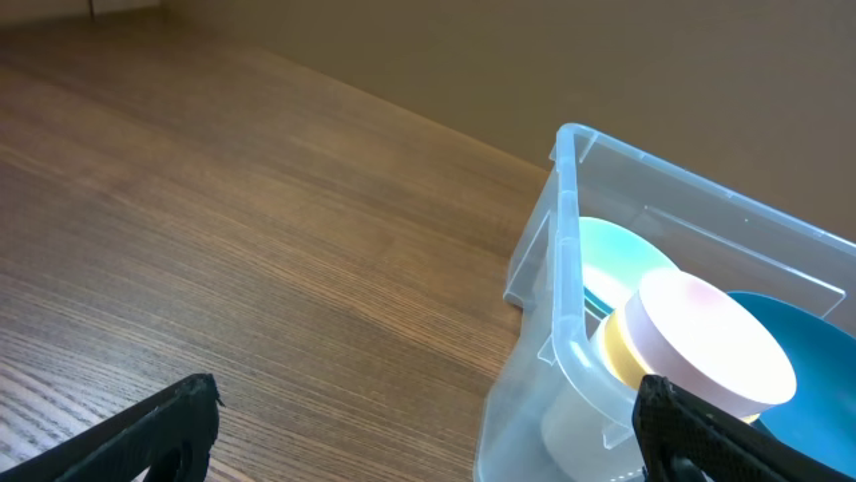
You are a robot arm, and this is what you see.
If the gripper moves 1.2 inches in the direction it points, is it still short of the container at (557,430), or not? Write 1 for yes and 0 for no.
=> 1
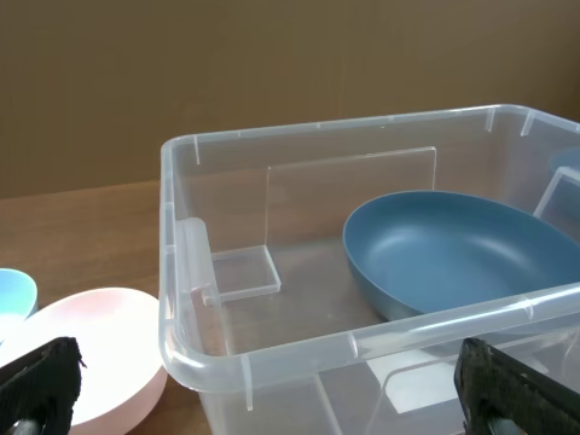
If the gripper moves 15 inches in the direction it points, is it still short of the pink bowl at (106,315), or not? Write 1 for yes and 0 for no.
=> 0
